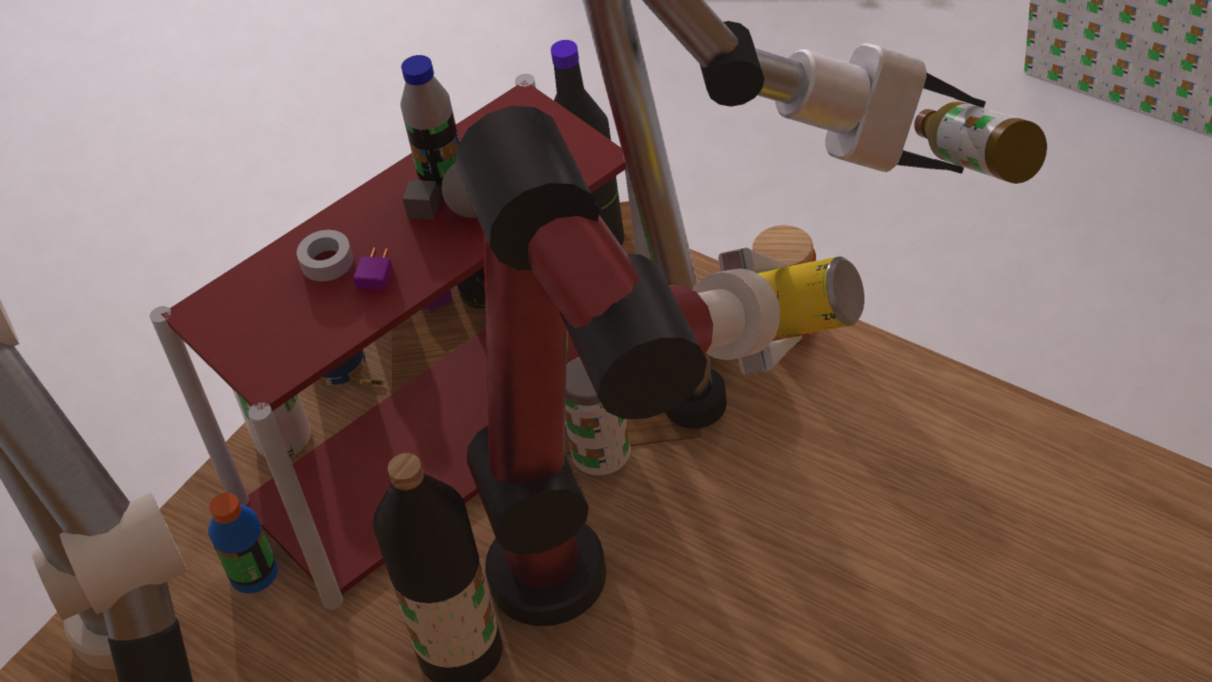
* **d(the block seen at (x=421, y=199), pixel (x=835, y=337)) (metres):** 0.55
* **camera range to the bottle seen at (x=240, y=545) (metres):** 1.91
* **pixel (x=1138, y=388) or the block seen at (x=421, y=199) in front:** block seen at (x=421, y=199)
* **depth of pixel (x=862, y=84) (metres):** 1.72
